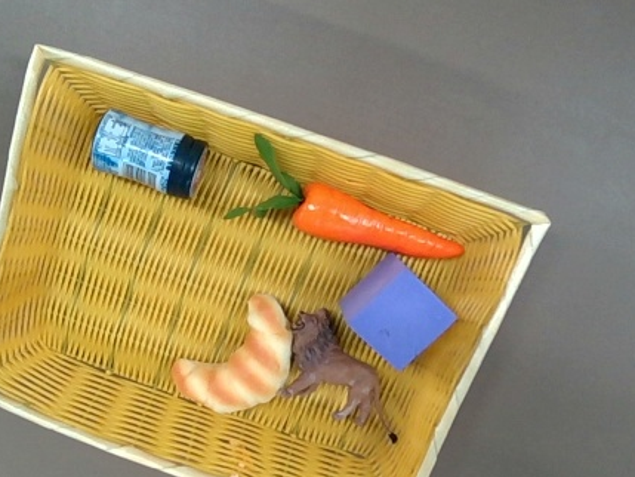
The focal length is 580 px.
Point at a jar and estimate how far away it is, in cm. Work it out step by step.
Location: (145, 153)
Edges: (93, 136), (200, 172)
Span in pixels = √((200 - 93)² + (172 - 136)²) = 113 px
True span ≈ 8.2 cm
Depth = focal length × true span / span in pixels = 580 × 8.2 / 113 = 42.1 cm
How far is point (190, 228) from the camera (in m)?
0.489
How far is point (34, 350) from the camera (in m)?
0.511
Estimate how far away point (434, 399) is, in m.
0.467
